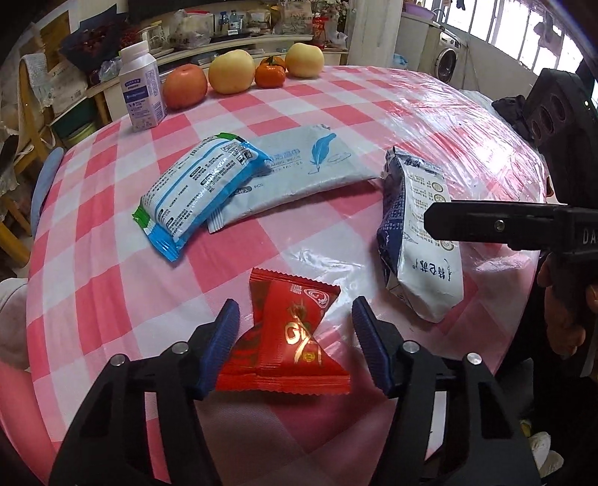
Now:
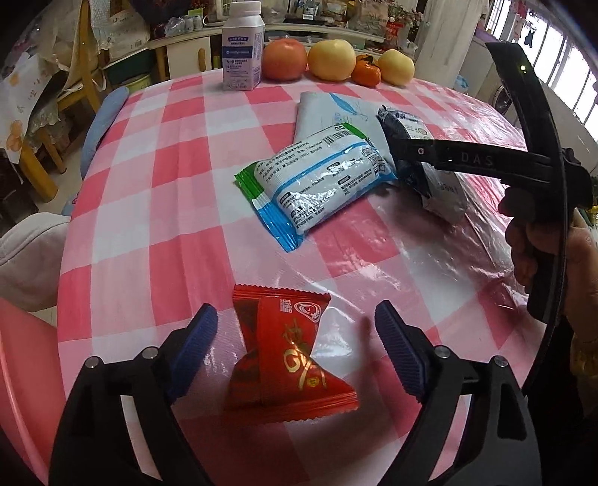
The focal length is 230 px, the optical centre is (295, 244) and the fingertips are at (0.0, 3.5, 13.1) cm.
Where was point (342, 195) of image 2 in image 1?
[208, 193]
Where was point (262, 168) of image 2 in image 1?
[145, 199]
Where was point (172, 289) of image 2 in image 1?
[89, 323]
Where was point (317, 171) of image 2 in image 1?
[182, 182]
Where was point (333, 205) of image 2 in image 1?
[201, 205]
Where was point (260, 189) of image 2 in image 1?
[148, 217]
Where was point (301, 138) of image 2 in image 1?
[177, 160]
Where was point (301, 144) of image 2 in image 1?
[173, 165]
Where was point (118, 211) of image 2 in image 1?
[56, 266]
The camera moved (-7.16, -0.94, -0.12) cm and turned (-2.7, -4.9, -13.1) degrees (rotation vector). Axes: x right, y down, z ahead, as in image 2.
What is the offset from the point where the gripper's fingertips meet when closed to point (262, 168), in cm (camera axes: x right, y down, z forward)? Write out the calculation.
Same point in image 1: (145, 199)
Lens distortion: too large to triangulate
Estimated depth ≈ 15.2 cm
Right of the camera ≈ -2.3 cm
Down from the camera ≈ -5.2 cm
Offset = (right, down, depth) − fingertips = (-2.3, -5.2, 15.2) − (0.0, 3.5, 13.1) = (-2.3, -8.7, 2.1) cm
Is that point where the fingertips would close? no
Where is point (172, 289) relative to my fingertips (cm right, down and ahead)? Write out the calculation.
Same point in image 1: (89, 323)
Lens distortion: too large to triangulate
Estimated depth ≈ 12.2 cm
Right of the camera ≈ -7.4 cm
Down from the camera ≈ 2.7 cm
Offset = (right, down, depth) − fingertips = (-7.4, 2.7, 12.2) − (0.0, 3.5, 13.1) = (-7.4, -0.8, -0.9) cm
Is that point where the fingertips would close? no
